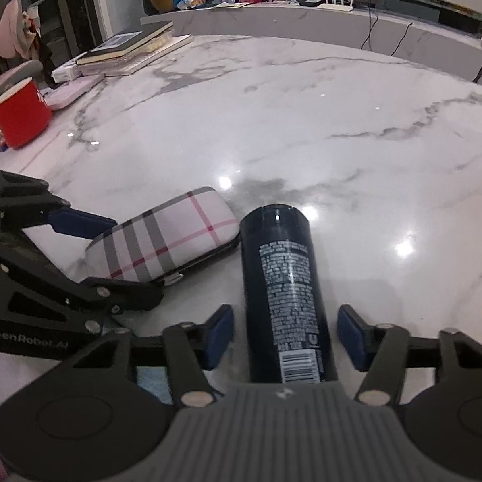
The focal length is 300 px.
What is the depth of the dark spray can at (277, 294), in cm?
14.2
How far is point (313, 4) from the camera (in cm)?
136.5
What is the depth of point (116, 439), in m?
0.04
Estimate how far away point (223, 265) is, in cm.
19.0
